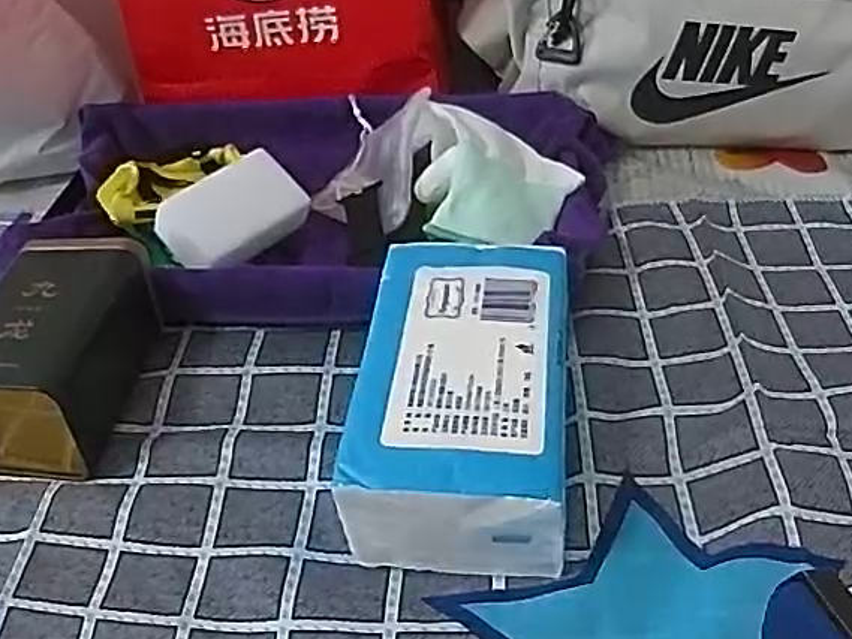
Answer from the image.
1. Moving the purple tray at pixel <304, 280> horizontally to reach the blue tissue pack: right or left?
Options: right | left
right
2. Ignoring left and right, is the blue tissue pack up or down from the purple tray at pixel <304, 280> in the picture?
Options: up | down
down
3. The blue tissue pack narrower than 19cm?
Options: Yes | No
Yes
